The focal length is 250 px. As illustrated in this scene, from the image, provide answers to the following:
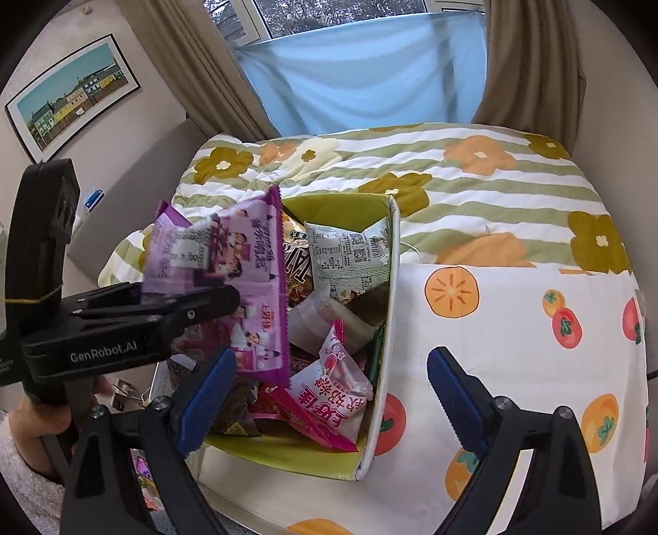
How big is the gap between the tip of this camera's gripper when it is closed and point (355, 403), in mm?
98

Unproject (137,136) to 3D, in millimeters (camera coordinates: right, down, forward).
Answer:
(-1041, -793, 907)

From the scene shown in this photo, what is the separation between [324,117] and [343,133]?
0.388 metres

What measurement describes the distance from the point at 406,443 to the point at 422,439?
0.019 m

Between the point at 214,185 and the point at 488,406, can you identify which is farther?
the point at 214,185

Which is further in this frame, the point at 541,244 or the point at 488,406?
the point at 541,244

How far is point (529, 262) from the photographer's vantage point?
491 millimetres

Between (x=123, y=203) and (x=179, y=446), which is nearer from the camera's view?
(x=179, y=446)

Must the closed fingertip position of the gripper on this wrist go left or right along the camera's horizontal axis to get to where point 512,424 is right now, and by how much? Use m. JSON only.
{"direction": "right", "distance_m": 0.065}

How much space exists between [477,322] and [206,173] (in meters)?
1.230

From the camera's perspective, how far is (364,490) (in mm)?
222

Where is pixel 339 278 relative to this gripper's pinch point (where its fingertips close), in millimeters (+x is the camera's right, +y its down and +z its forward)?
(10, -39, 141)

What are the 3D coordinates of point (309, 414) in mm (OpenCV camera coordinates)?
(-15, 111, 189)

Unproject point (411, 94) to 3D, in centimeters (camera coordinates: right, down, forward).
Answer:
(45.2, -101.8, 104.2)

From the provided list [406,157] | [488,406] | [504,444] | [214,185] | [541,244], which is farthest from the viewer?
[214,185]

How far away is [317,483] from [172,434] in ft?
0.878

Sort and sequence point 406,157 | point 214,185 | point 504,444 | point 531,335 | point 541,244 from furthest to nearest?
1. point 214,185
2. point 406,157
3. point 541,244
4. point 531,335
5. point 504,444

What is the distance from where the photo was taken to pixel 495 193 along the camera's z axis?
63.6 centimetres

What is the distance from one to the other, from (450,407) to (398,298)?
0.263 metres

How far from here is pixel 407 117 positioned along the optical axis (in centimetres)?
116.2

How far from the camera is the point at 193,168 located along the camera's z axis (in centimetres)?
105.9

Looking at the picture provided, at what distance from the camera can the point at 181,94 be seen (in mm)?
1026

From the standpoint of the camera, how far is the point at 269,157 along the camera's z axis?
3.685 feet

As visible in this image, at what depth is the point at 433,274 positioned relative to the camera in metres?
0.357

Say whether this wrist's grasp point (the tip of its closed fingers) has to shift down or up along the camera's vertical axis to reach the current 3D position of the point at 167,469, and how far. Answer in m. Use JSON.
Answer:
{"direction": "down", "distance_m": 0.019}

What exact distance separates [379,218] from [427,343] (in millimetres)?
173

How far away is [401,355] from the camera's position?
12.06 inches
